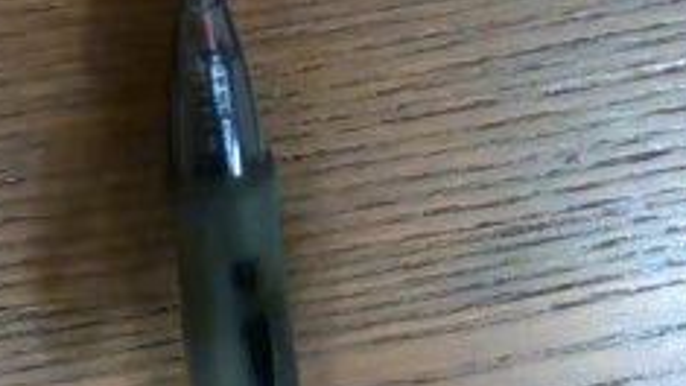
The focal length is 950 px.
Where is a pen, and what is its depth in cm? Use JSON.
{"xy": [229, 247], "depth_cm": 9.0}
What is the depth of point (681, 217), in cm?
10.4
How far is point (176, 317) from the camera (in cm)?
10.4
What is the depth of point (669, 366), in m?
0.113
